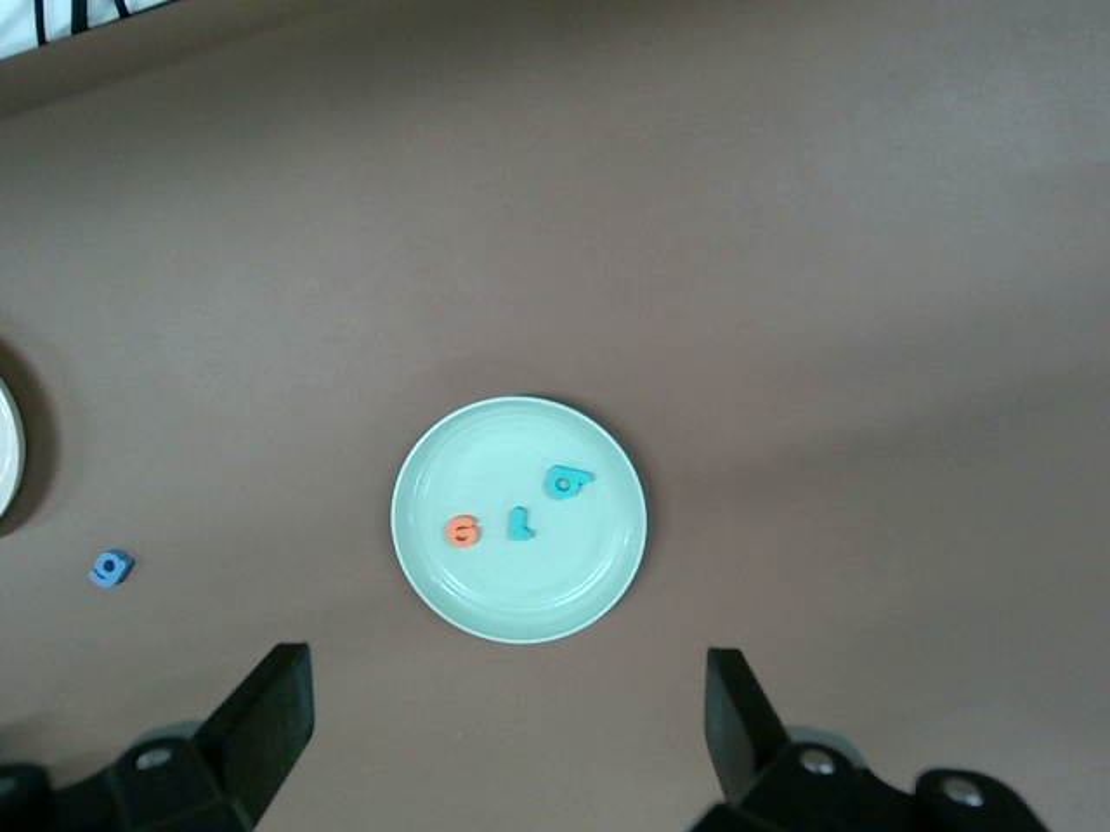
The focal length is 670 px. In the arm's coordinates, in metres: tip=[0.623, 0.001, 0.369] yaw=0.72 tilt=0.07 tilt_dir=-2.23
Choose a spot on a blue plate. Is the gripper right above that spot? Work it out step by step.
Blue plate: at (517, 520)
Spot straight below the gripper: (572, 434)
Gap right in the image ≈ -0.044 m
Gap up in the image ≈ -0.070 m
Image right, in the arm's axes = (cos(yaw), sin(yaw)) = (cos(0.72), sin(0.72)) = (0.752, 0.659)
Image up, in the arm's axes = (-sin(yaw), cos(yaw)) = (-0.659, 0.752)
Move = gap right * image right + gap up * image up = -0.044 * (0.752, 0.659) + (-0.070) * (-0.659, 0.752) = (0.013, -0.082) m
Goal = tip + move = (0.623, 0.001) + (0.013, -0.082) = (0.636, -0.081) m
Length of the move = sqrt(0.013^2 + (-0.082)^2) = 0.083 m
Lined up (within 0.02 m)? 0.083 >= 0.02, so no
